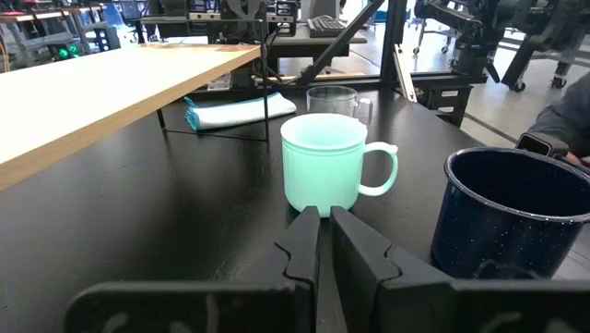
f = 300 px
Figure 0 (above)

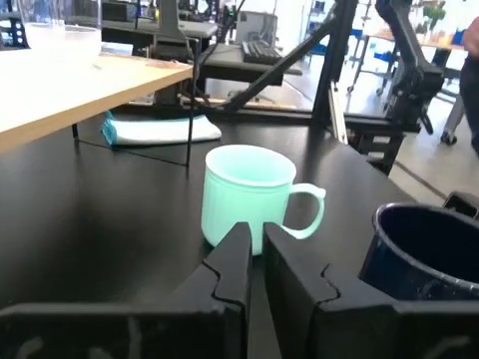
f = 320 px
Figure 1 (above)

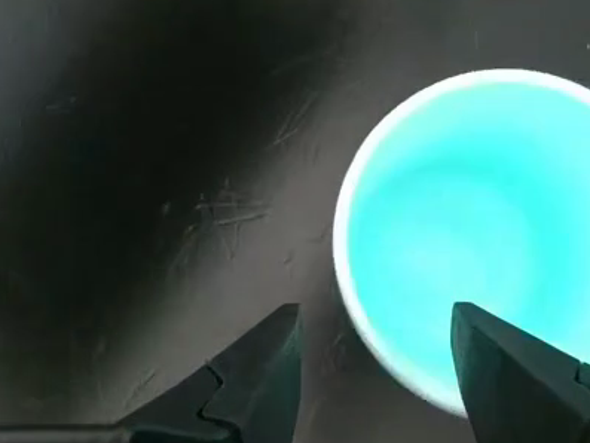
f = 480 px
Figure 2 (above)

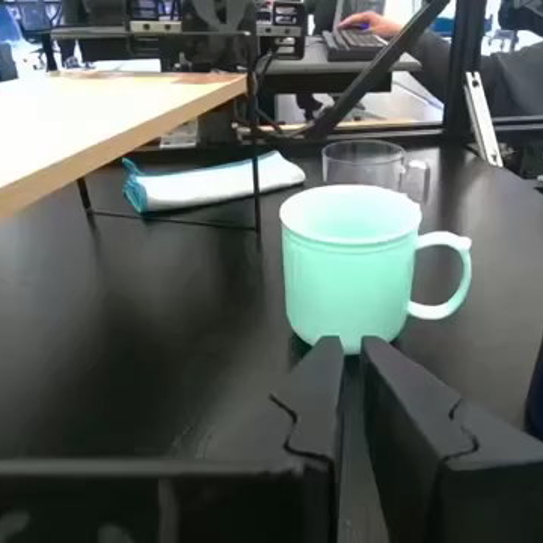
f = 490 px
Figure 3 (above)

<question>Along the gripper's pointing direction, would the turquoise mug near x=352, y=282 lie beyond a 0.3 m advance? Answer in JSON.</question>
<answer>{"result": false}</answer>
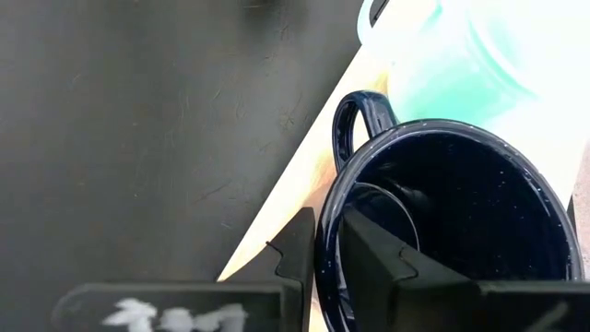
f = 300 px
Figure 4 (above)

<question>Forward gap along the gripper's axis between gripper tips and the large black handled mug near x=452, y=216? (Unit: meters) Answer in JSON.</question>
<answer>{"result_m": 0.039}</answer>
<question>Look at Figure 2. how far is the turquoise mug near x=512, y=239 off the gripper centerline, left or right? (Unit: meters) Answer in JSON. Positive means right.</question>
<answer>{"right_m": 0.062}</answer>
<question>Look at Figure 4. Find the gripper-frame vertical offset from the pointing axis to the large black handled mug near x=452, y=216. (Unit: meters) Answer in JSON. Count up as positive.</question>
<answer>{"up_m": -0.023}</answer>
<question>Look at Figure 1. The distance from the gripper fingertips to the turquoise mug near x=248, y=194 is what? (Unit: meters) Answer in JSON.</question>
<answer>{"result_m": 0.162}</answer>
